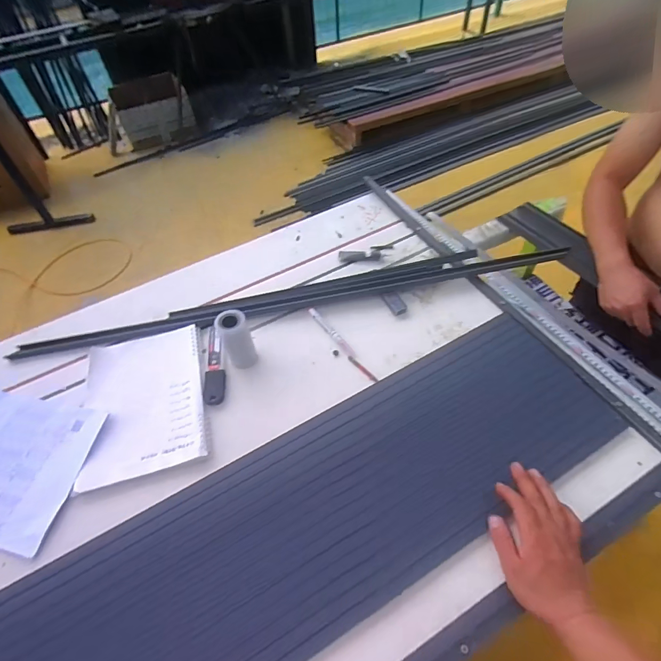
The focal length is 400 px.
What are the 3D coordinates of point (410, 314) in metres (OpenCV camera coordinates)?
(0.151, -0.030, 0.761)

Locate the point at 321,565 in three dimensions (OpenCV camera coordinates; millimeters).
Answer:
(-11, 304, 524)

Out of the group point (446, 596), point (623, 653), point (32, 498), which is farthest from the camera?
point (32, 498)

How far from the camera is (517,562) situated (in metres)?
0.460

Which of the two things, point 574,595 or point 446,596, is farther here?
point 446,596

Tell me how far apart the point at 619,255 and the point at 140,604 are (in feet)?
3.154

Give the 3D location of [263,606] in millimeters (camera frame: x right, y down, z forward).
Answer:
(-82, 339, 497)

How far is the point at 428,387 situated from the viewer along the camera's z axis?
661 millimetres

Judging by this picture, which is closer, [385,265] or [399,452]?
[399,452]

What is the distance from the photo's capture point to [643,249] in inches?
34.31

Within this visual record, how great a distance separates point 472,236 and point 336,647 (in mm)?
814

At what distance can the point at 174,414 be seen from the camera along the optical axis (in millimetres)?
645

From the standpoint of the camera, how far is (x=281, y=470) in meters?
0.594

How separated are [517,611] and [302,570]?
0.844 feet

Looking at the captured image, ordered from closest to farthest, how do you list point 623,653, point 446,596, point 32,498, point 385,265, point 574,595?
1. point 623,653
2. point 574,595
3. point 446,596
4. point 32,498
5. point 385,265

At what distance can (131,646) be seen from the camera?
470mm

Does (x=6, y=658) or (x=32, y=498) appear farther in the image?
(x=32, y=498)

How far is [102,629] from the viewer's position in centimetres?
48.1

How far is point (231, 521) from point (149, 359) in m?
0.320

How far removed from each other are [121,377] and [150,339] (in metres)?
0.086

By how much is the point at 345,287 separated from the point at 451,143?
213.8cm

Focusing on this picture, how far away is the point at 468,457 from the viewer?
1.944 ft

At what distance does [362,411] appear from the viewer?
0.647 metres
